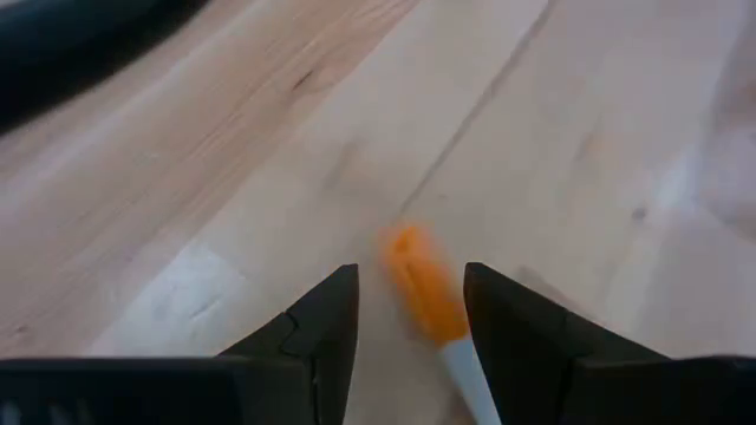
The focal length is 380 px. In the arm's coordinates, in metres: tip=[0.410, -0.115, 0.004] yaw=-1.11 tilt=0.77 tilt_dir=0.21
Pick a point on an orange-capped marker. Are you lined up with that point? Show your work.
Orange-capped marker: at (428, 289)
Where the gripper would land if lowered vertically: (406, 288)
Gap right in the image ~ 0.007 m
Gap up in the image ~ 0.000 m
Image right, in the arm's axes = (cos(yaw), sin(yaw)) = (cos(-1.11), sin(-1.11)) = (0.445, -0.896)
Image up, in the arm's axes = (-sin(yaw), cos(yaw)) = (0.896, 0.445)
Move = gap right * image right + gap up * image up = 0.007 * (0.445, -0.896) + 0.000 * (0.896, 0.445) = (0.003, -0.006) m
Goal = tip + move = (0.410, -0.115) + (0.003, -0.006) = (0.413, -0.121) m
Distance to move = sqrt(0.003**2 + (-0.006)**2) = 0.007 m
Lined up (within 0.02 m)? 0.007 < 0.02, so yes
